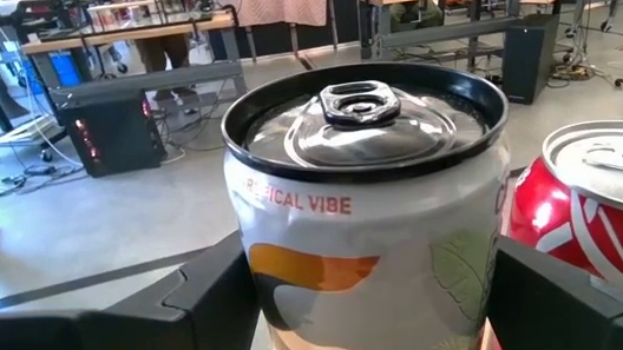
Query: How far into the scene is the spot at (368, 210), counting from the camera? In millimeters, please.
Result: Looks like 63 millimeters.
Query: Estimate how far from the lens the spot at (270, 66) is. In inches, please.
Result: 181.9 inches.
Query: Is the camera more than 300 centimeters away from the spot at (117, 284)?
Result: no
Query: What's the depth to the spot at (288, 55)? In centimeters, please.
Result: Depth: 494.1 centimeters.
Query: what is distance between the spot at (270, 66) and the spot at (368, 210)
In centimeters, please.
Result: Roughly 476.4 centimeters.
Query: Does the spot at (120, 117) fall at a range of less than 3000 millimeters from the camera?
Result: yes
